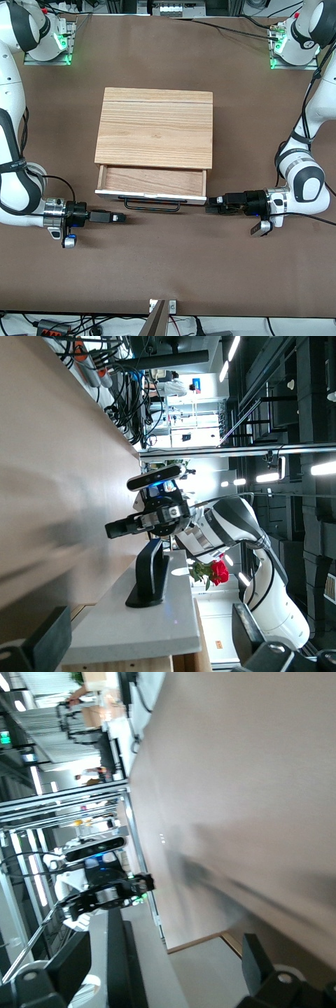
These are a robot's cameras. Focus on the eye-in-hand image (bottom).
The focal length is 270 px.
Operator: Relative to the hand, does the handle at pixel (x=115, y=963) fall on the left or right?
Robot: Left.
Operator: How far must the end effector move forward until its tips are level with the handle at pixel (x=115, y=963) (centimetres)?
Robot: 7.7 cm.
